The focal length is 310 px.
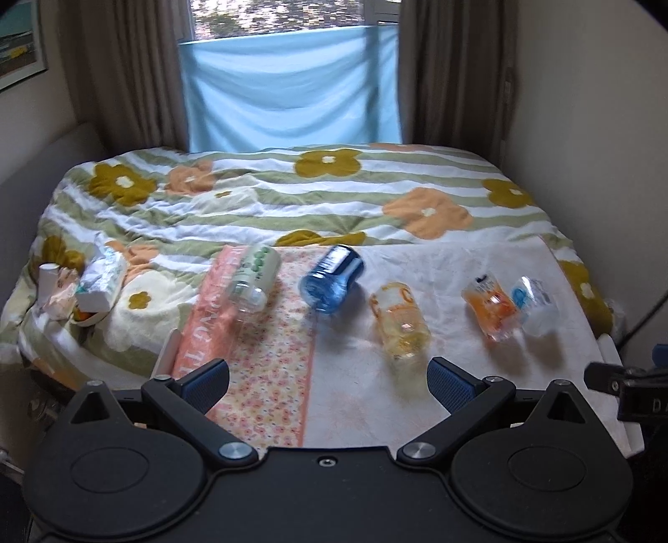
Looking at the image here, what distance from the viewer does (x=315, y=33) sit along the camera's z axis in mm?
1129

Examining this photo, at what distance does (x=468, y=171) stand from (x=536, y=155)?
35.4 centimetres

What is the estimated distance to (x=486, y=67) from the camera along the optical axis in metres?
1.056

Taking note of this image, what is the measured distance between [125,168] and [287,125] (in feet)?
2.777

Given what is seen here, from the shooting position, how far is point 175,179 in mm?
1160

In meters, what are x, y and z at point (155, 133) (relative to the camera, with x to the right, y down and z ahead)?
(-0.896, -0.814, 1.288)

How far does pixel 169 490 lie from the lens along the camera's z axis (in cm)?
4.4

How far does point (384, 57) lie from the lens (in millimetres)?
1220

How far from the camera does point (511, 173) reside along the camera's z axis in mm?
1264

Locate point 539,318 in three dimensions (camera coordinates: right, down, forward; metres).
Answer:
(0.296, 0.040, 0.361)

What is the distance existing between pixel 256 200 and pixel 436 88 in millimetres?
1018

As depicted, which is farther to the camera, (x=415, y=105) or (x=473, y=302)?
(x=415, y=105)

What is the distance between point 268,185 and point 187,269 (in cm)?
44.0

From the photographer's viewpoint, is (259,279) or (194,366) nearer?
(194,366)

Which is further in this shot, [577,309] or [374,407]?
[577,309]

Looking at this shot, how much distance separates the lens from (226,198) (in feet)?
3.396

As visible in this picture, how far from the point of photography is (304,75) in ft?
4.227

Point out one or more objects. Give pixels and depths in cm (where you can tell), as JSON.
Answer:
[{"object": "blue cup", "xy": [332, 279], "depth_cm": 40.7}, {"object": "green-dotted clear cup", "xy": [254, 275]}, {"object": "white frosted cup", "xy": [537, 306], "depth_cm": 35.8}, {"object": "orange cup", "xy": [493, 306], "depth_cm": 36.7}, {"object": "pink floral cloth", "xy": [267, 372], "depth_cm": 38.0}, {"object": "flowered bed quilt", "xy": [292, 196], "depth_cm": 101.4}]
